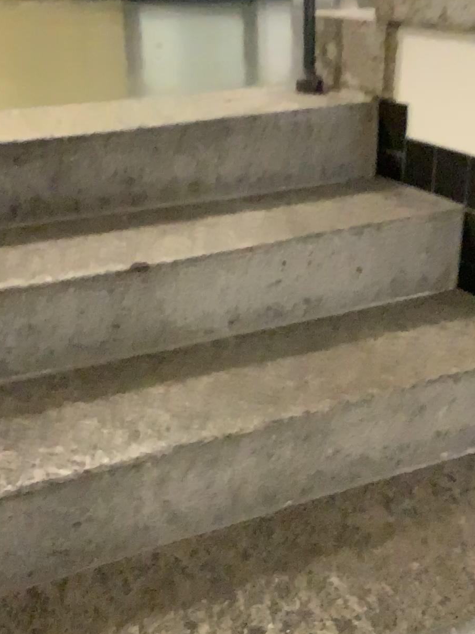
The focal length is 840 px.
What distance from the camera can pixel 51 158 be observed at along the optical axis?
5.08 ft

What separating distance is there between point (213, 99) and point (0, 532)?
107cm

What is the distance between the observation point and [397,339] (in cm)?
144

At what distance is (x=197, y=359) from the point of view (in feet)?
4.57

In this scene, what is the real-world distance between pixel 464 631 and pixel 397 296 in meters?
0.68

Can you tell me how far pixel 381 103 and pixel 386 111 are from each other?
0.02 metres

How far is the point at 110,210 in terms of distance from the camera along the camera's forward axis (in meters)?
1.59

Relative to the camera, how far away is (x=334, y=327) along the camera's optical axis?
1.50 metres

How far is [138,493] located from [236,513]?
0.17 meters

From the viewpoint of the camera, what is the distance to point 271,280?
58.0 inches

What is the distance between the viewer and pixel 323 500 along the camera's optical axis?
129 centimetres

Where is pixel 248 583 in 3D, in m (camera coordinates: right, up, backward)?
(0.01, -0.36, -1.12)

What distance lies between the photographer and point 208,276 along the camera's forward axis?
142 centimetres

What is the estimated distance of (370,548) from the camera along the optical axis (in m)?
1.18

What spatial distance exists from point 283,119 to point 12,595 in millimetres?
1071

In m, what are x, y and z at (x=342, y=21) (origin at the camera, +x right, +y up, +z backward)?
(0.22, 0.61, -1.77)

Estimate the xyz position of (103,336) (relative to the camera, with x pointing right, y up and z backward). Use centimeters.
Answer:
(-22, -3, -136)

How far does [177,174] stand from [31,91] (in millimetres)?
545
